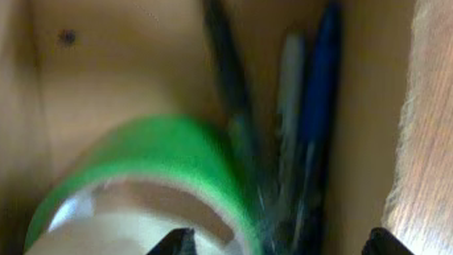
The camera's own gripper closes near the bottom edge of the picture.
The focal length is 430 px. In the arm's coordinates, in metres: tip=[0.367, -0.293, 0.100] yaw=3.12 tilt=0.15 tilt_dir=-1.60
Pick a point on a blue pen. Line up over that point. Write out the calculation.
Blue pen: at (322, 72)
Going straight down, the gripper lands at: (286, 106)
Offset right in the picture ≈ 0.016 m
Offset up in the picture ≈ 0.016 m
Picture right, in the arm's axes = (cos(yaw), sin(yaw)) = (cos(3.12), sin(3.12)) = (-1.000, 0.022)
Picture up, in the arm's axes = (-sin(yaw), cos(yaw)) = (-0.022, -1.000)
Move = offset right · picture right + offset up · picture up = 0.016 · (-1.000, 0.022) + 0.016 · (-0.022, -1.000) = (-0.016, -0.016) m
Goal = tip + move = (0.367, -0.293) + (-0.016, -0.016) = (0.351, -0.309) m
Distance to move = √((-0.016)² + (-0.016)²) = 0.023 m
Lined up already (within 0.02 m)? 0.023 ≥ 0.02, so no
